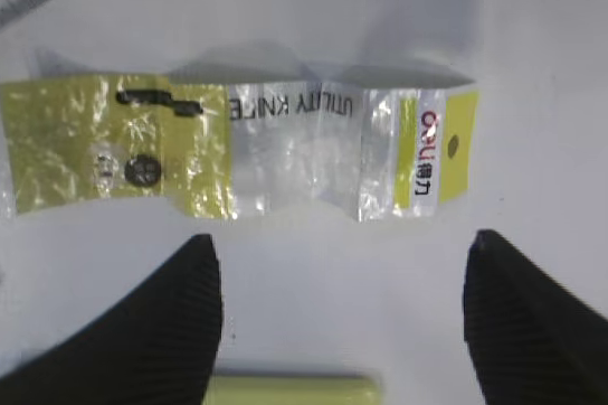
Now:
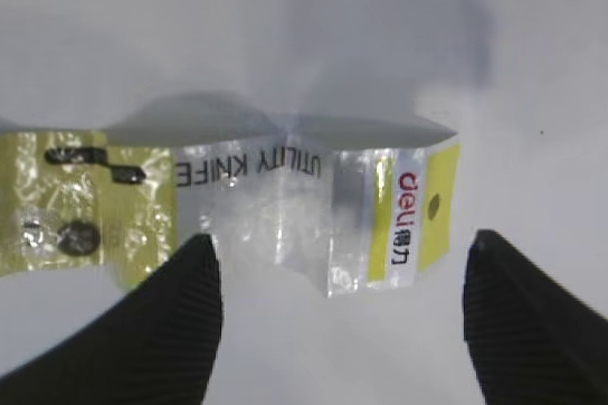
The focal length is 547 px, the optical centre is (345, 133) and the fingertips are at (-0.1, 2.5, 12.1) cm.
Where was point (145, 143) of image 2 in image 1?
[202, 82]
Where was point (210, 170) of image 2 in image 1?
[257, 108]
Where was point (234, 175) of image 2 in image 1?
[277, 113]
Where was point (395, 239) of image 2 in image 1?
[417, 172]
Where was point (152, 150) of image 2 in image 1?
[208, 86]
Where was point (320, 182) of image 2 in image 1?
[352, 122]
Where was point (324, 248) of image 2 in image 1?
[355, 181]
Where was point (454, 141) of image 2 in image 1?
[472, 88]
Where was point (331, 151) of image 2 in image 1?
[361, 92]
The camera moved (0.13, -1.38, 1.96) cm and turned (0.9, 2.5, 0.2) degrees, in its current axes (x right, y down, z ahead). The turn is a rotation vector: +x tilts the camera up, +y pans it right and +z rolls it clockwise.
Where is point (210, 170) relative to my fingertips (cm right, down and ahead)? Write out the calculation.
Match in image 1: (257, 108)
Lens distortion: small
With the camera's turn undone = (257, 108) rotated by (-0.9, -2.5, -0.2) degrees = (232, 117)
Disparity in y = 117 - 170 = -53 px
Pixels from centre = 117 - 133 = -16 px
Depth = (focal length × move down - pixels from centre × move ahead) / disparity = (547 × (-1.38) - (-16) × 1.96) / (-53) = (-754.86 - (-31.36)) / (-53) = -723.5 / (-53) = 13.7 cm
Right of the camera = (x - centre x) × depth / focal length = (210 - 345) × 13.7 / 547 = -3.4 cm
Down from the camera = (y - centre y) × depth / focal length = (170 - 133) × 13.7 / 547 = 0.9 cm
Offset = (right, down, depth) - fingertips = (-3.4, 0.9, 13.7) - (-0.1, 2.5, 12.1) = (-3.3, -1.6, 1.6) cm
If I closed now, would that point be between the fingertips? no
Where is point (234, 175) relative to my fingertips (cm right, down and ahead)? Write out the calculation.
Match in image 1: (277, 113)
Lens distortion: small
With the camera's turn undone = (277, 113) rotated by (-0.9, -2.5, -0.2) degrees = (253, 122)
Disparity in y = 122 - 175 = -53 px
Pixels from centre = 122 - 133 = -11 px
Depth = (focal length × move down - pixels from centre × move ahead) / disparity = (547 × (-1.38) - (-11) × 1.96) / (-53) = (-754.86 - (-21.56)) / (-53) = -733.3 / (-53) = 13.8 cm
Right of the camera = (x - centre x) × depth / focal length = (234 - 345) × 13.8 / 547 = -2.8 cm
Down from the camera = (y - centre y) × depth / focal length = (175 - 133) × 13.8 / 547 = 1.1 cm
Offset = (right, down, depth) - fingertips = (-2.8, 1.1, 13.8) - (-0.1, 2.5, 12.1) = (-2.7, -1.4, 1.7) cm
If I closed now, would that point be between the fingertips? no
